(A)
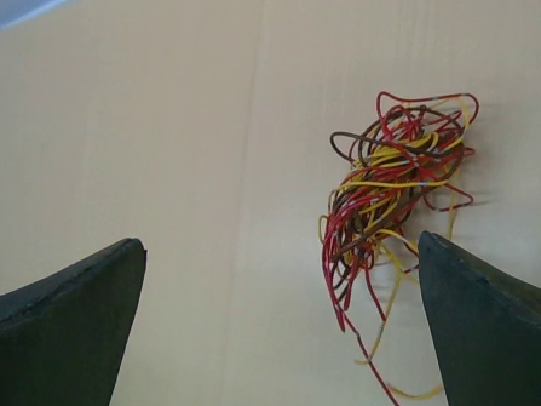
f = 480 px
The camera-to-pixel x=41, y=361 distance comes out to 9.3 cm.
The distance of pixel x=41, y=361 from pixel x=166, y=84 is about 33.6 cm.
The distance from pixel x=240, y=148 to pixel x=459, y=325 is 24.4 cm.
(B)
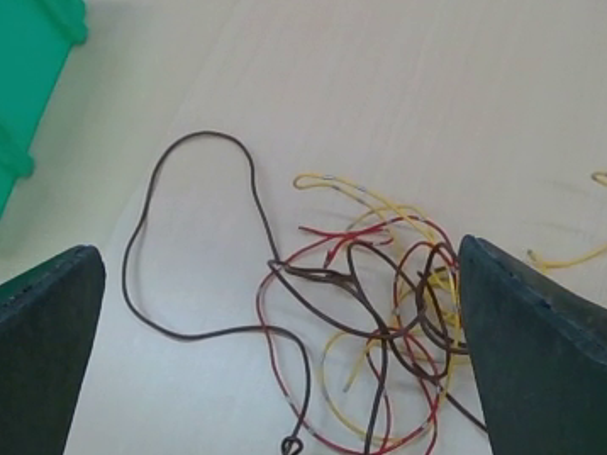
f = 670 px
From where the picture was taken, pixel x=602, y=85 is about 31.8 cm away.
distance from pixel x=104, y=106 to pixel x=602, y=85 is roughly 26.1 cm
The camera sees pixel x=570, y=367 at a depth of 8.9 cm.
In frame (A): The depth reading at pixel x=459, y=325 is 11.1 cm.
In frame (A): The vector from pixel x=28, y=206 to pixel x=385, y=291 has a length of 42.5 cm.
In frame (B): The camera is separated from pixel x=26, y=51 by 34.7 cm.
